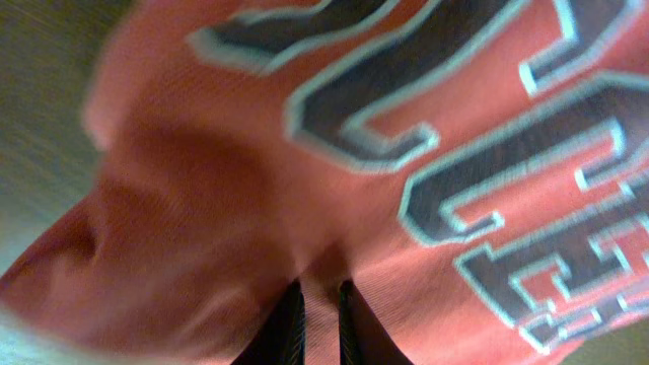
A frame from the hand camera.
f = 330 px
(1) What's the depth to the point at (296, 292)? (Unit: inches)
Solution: ~3.4 in
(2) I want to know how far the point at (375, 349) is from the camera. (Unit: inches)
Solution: ~2.3 in
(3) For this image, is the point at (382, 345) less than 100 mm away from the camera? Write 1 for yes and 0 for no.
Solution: 1
